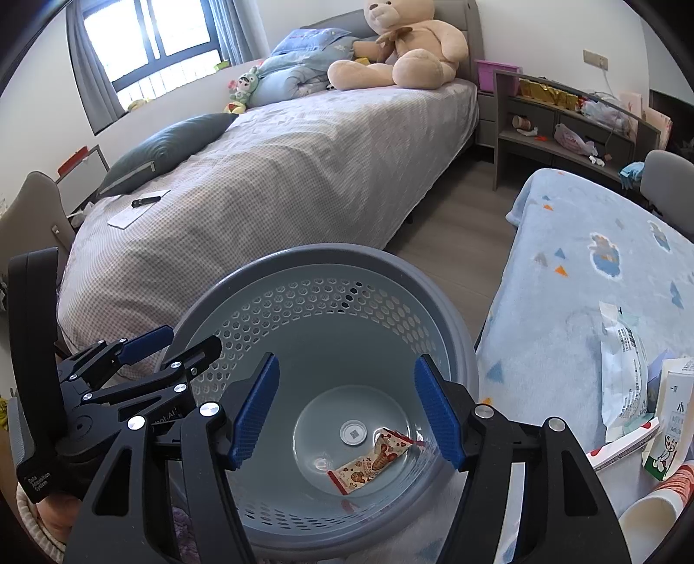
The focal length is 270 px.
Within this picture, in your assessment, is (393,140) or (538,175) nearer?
(538,175)

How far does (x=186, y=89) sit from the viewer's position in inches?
45.60

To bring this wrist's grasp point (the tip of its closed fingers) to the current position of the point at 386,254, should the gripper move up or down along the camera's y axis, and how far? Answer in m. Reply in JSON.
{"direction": "up", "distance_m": 0.067}

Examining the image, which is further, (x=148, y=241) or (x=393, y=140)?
(x=393, y=140)

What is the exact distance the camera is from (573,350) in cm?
15.6

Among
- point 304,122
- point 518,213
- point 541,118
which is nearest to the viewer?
point 518,213

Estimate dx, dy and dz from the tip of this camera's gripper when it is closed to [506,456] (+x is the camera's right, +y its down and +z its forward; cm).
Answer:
(4.3, 0.9, -7.6)

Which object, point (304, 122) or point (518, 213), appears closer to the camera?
point (518, 213)

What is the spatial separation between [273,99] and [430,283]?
159.2 cm

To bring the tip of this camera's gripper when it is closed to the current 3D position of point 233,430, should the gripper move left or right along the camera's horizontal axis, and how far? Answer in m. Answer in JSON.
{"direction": "left", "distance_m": 0.037}

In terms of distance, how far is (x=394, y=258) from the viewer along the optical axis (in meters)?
0.222

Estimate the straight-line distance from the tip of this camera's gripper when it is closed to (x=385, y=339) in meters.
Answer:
0.164

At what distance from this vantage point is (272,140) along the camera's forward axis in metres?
0.459

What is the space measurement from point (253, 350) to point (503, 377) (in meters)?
0.266

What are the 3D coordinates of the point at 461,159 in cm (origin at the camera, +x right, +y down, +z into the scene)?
(67.1, -77.7, 133.8)

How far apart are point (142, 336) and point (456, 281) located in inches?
31.41

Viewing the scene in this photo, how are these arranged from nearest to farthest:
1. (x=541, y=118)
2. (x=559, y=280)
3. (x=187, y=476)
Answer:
(x=187, y=476), (x=559, y=280), (x=541, y=118)

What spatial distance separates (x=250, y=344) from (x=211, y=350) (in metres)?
0.135

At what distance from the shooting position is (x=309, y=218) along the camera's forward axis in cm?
53.5

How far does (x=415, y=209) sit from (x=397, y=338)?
91.5 cm

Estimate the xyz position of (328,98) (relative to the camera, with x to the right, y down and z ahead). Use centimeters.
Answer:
(-7.7, -76.4, 85.8)

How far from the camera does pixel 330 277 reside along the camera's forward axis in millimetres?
270

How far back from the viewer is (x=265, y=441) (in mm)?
328

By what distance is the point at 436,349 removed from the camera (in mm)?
191

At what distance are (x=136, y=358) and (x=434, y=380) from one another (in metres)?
0.209

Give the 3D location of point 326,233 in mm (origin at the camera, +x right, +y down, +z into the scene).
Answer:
(-48, -129, 590)

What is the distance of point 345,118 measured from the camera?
1.729ft
